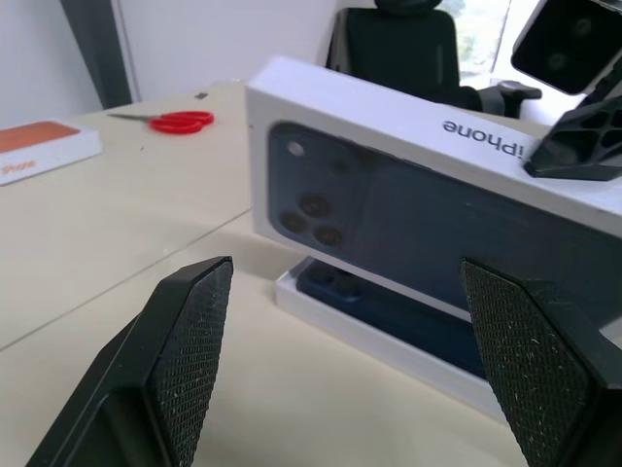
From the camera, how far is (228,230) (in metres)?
0.319

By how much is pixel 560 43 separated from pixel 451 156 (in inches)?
4.09

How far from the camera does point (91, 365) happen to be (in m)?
0.061

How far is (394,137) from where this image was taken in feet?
0.450

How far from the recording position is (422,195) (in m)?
0.149

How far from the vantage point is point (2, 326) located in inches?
8.99

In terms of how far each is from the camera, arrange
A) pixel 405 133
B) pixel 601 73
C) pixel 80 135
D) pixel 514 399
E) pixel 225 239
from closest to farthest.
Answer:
pixel 514 399 < pixel 405 133 < pixel 601 73 < pixel 225 239 < pixel 80 135

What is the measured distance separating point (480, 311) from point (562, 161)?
0.066 metres

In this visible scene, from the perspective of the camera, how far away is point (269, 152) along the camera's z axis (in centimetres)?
16.7

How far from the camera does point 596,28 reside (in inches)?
6.64

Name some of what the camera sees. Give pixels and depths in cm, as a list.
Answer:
- phone (389, 317): 21.2 cm

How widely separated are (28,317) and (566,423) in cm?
27.8

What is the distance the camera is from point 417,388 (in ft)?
0.649

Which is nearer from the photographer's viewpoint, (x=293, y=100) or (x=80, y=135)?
(x=293, y=100)

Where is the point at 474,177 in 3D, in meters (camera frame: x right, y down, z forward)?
(0.057, -0.021, 0.134)

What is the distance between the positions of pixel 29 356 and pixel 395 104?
0.232 meters

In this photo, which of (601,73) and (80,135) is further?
(80,135)

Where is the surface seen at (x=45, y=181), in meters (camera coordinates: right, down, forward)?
(-0.277, -0.057, 0.394)
